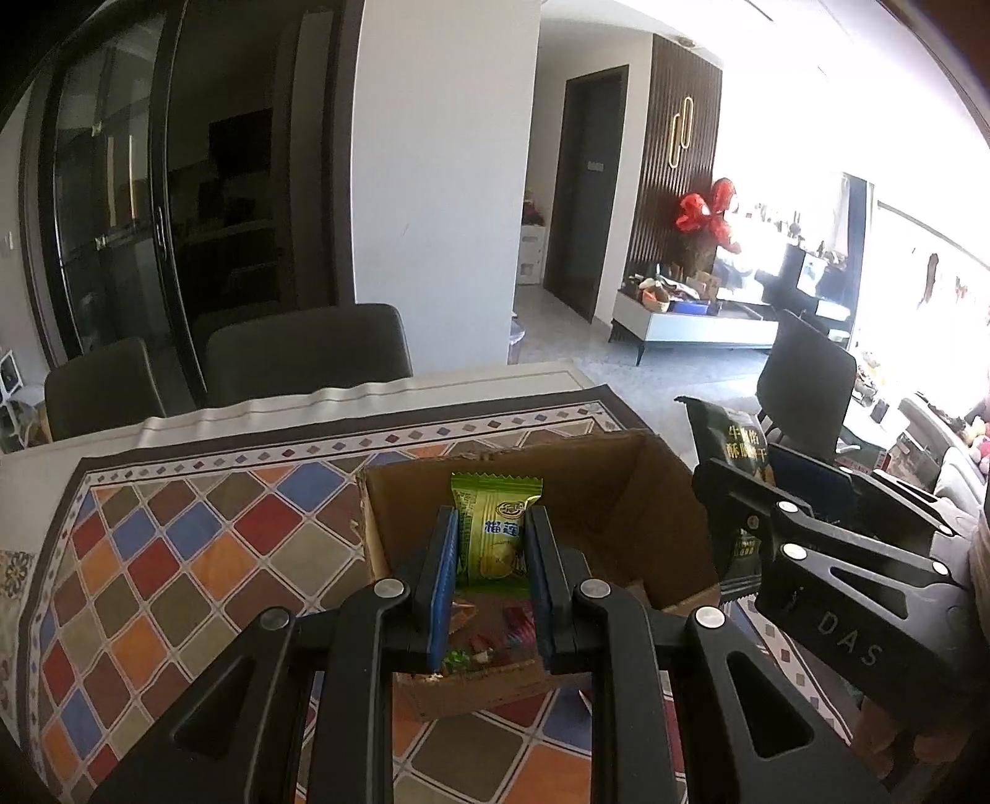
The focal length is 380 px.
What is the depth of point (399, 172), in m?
0.997
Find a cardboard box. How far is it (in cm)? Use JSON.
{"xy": [620, 501], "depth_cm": 34.2}
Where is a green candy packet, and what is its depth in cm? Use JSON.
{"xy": [493, 503], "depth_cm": 12.0}
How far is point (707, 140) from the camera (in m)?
1.765
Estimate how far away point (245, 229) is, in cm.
229.8
